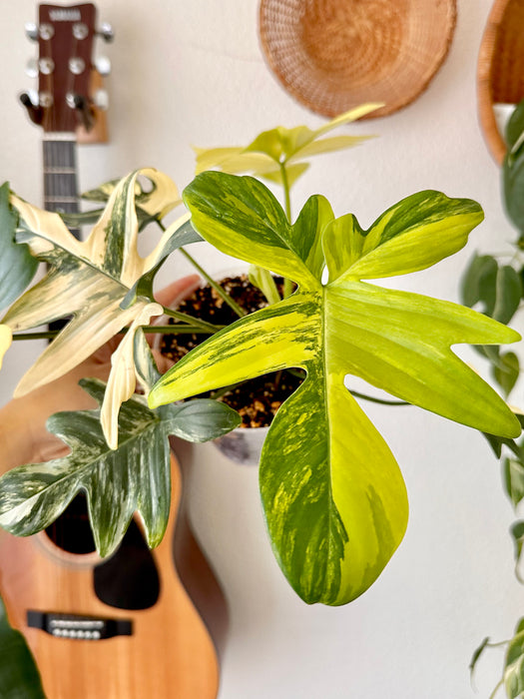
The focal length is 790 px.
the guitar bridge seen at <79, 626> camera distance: 120.5 centimetres
